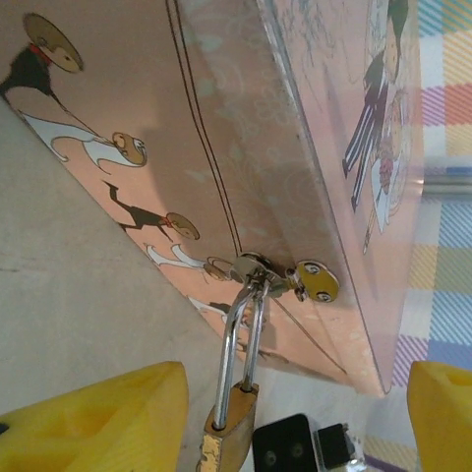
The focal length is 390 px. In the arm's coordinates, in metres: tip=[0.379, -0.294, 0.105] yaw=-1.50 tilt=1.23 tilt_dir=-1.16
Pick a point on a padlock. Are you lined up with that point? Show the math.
Padlock: at (225, 412)
Going straight down, the gripper lands at: (54, 337)
Error right in the image: about 0.011 m
Error up in the image: about -0.019 m
Image right, in the arm's axes = (cos(yaw), sin(yaw)) = (cos(-1.50), sin(-1.50)) = (0.071, -0.997)
Image up, in the arm's axes = (-sin(yaw), cos(yaw)) = (0.997, 0.071)
Move = error right * image right + error up * image up = 0.011 * (0.071, -0.997) + (-0.019) * (0.997, 0.071) = (-0.018, -0.012) m
Goal = tip + move = (0.379, -0.294) + (-0.018, -0.012) = (0.361, -0.306) m
Distance to move = sqrt((-0.018)^2 + (-0.012)^2) = 0.022 m
Lined up (within 0.02 m)? 0.022 >= 0.02, so no
